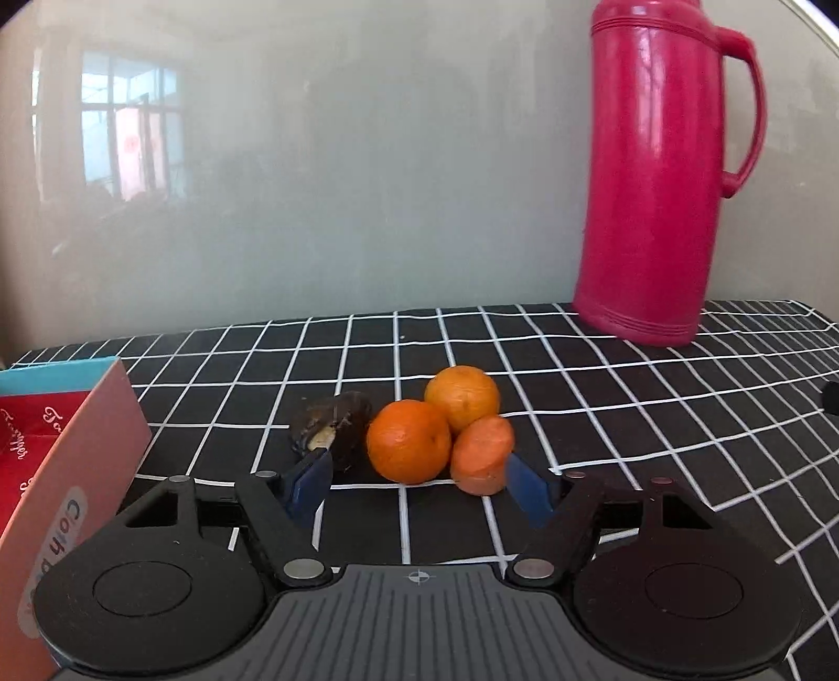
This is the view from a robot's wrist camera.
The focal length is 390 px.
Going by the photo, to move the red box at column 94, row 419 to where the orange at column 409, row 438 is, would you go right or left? right
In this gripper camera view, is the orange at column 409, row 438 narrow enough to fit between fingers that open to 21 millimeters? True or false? False
